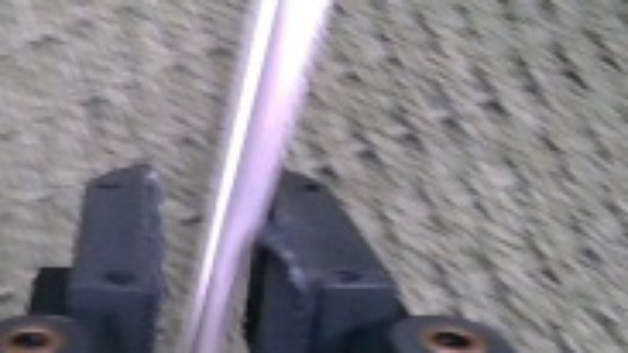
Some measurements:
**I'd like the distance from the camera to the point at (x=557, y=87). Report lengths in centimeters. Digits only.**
22.6

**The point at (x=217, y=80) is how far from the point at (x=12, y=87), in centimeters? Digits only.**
6.0

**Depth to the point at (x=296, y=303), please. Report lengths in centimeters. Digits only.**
8.5

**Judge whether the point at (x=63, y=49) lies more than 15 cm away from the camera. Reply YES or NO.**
YES

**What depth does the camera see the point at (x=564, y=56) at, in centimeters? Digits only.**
22.9

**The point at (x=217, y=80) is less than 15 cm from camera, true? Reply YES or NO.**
NO

